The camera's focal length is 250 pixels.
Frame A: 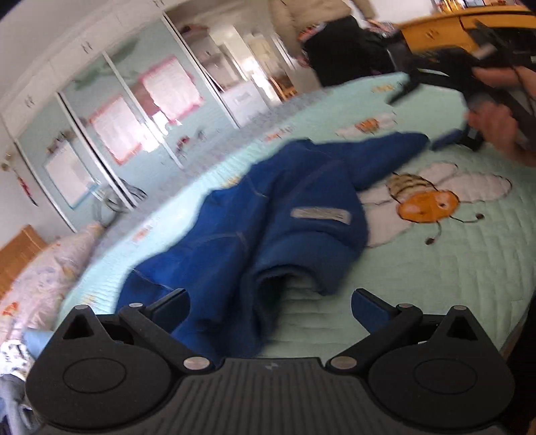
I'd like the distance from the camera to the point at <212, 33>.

2.44 meters

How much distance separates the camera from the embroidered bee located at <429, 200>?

0.22 meters

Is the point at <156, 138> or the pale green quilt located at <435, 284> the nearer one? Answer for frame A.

The pale green quilt located at <435, 284>

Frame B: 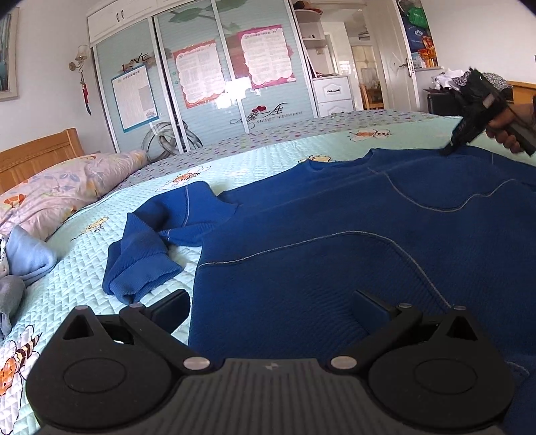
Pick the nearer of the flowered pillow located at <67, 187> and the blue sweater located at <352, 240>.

The blue sweater

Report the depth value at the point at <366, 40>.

3.66 meters

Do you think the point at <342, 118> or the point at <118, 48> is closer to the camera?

The point at <342, 118>

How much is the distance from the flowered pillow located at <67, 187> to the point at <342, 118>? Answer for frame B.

1.35 meters

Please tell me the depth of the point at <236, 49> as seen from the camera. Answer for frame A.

2.65 meters

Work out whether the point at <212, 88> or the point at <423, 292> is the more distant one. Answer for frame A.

The point at <212, 88>

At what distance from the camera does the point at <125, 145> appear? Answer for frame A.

2.04 meters

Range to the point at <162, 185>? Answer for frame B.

0.72 meters

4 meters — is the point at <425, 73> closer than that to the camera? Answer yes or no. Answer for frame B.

Yes

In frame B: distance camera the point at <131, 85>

1.87 meters

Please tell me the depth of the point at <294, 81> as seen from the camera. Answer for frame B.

2.05 meters

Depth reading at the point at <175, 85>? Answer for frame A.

2.00 meters

